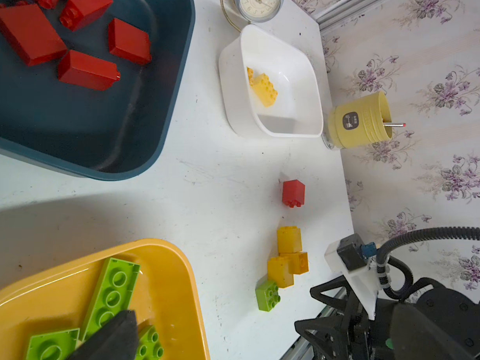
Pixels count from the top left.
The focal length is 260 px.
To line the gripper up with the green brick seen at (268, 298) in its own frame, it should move 1 cm to the right and 26 cm down.
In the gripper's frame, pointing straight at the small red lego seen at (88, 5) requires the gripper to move up.
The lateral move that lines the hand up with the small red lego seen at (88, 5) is 16 cm to the left.
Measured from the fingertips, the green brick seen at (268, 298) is 35 cm away.
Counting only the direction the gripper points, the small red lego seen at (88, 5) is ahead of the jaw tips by 23 cm.
